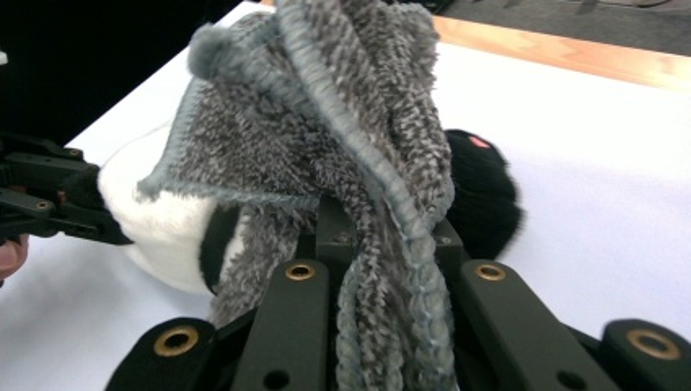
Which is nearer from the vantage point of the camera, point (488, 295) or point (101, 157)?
point (488, 295)

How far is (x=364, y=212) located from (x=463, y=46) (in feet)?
1.137

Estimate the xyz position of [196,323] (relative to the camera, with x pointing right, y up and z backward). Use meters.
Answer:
(-0.026, -0.022, -0.061)

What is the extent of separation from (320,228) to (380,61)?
0.148ft

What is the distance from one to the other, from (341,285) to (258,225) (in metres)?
0.054

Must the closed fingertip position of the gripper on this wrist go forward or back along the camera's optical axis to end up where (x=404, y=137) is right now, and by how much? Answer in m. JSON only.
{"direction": "back", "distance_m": 0.026}

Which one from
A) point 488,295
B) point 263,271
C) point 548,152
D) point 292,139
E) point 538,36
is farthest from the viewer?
point 538,36

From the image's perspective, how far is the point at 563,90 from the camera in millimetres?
283

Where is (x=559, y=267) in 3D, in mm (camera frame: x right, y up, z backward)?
(129, -44, -212)

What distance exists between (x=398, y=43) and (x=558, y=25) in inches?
58.75

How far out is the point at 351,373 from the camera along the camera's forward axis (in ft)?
0.210

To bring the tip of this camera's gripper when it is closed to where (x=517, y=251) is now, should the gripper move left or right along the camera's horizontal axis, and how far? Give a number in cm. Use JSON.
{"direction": "right", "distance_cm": 10.1}

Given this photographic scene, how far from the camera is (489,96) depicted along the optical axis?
30.0cm

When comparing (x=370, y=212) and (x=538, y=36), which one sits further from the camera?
(x=538, y=36)

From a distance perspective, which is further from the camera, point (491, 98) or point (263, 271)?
point (491, 98)

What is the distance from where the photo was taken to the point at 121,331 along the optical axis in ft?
0.916

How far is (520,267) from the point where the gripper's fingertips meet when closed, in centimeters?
15.0

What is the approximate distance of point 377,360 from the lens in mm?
67

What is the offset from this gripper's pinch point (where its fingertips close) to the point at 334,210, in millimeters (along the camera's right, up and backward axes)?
(-11, 2, 20)

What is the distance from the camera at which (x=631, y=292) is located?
19.5 centimetres

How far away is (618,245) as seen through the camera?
21.0 cm

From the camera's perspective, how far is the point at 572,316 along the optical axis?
0.645ft

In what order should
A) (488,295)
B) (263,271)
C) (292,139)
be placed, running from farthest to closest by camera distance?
1. (263,271)
2. (292,139)
3. (488,295)

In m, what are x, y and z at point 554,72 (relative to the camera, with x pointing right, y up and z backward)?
(0.176, 0.103, -0.296)

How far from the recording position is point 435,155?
0.276ft

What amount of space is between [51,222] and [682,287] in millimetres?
353

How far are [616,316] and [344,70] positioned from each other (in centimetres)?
20.7
